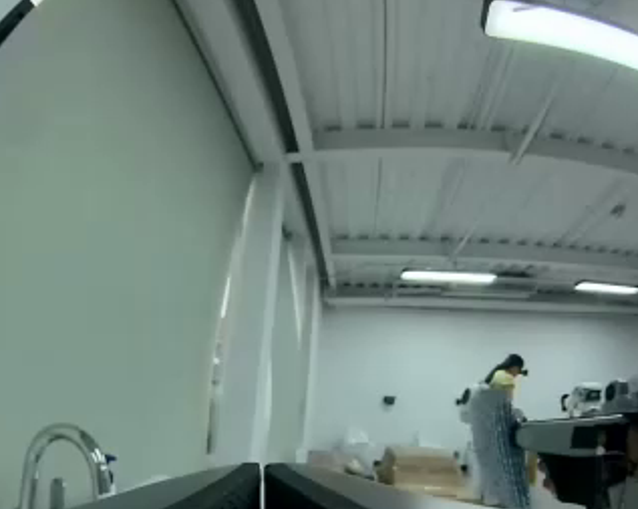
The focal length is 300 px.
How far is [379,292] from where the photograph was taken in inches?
179.83

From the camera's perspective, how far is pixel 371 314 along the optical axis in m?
4.513

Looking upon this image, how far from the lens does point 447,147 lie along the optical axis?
2155 mm

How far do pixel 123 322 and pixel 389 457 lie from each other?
7.826 ft

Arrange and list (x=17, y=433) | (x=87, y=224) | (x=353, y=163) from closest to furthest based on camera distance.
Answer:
(x=17, y=433)
(x=87, y=224)
(x=353, y=163)

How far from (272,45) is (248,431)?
1978mm

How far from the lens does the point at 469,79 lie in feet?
6.012

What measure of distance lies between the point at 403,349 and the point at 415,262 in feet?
4.422

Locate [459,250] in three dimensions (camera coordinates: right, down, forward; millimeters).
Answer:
(1680, -83, 3643)

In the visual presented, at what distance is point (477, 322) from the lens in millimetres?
4580

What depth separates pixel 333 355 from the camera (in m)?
4.167

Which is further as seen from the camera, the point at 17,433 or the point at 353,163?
the point at 353,163

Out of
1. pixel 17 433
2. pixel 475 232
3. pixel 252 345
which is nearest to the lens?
pixel 17 433

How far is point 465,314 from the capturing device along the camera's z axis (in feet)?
15.191

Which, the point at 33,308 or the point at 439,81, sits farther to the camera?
the point at 439,81

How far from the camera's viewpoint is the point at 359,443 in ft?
11.623

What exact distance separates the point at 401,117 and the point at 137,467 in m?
2.457

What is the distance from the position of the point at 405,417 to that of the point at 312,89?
4.059 metres

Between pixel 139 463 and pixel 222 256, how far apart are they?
0.981 meters

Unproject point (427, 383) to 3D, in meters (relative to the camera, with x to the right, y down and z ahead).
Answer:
(1.638, 1.799, 4.157)

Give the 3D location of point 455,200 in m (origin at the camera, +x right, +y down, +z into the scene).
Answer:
(1.329, -0.548, 2.989)

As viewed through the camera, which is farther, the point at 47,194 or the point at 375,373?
the point at 375,373

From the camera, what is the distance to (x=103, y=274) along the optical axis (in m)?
0.623
